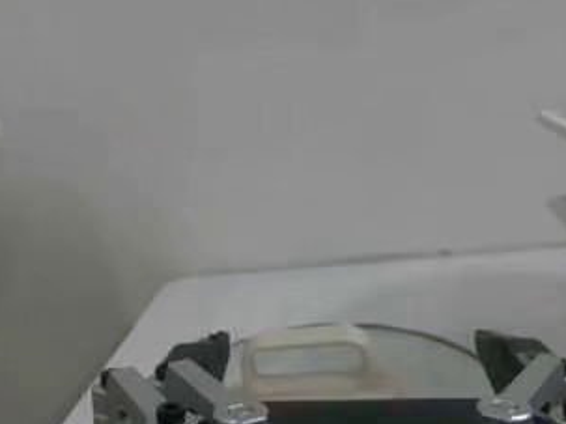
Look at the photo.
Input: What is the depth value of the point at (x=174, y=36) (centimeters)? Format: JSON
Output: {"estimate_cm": 66.3}
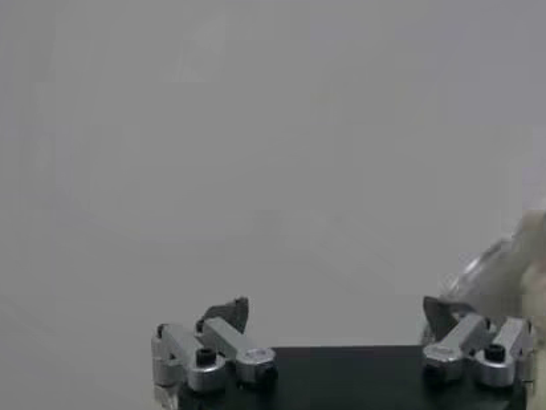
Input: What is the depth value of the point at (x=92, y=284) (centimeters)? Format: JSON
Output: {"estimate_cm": 55.2}
